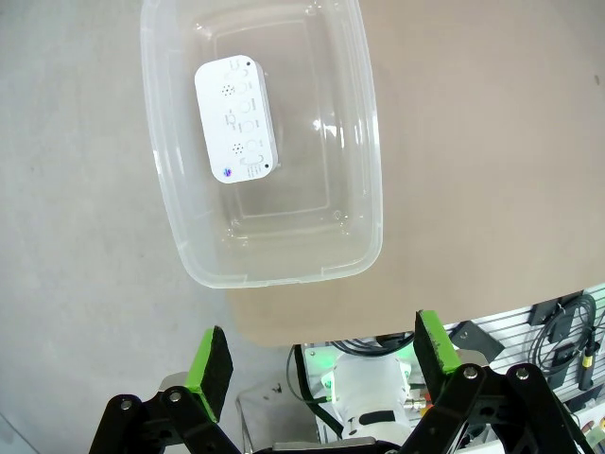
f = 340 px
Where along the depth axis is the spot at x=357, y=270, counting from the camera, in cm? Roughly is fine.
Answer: 34
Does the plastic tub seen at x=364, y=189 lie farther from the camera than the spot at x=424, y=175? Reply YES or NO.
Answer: NO
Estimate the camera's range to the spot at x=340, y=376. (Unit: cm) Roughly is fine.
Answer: 61
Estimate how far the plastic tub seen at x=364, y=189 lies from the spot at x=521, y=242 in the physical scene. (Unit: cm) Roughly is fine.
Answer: 28
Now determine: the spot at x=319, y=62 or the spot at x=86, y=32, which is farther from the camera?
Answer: spot at x=86, y=32
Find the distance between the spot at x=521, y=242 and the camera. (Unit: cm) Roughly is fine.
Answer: 43
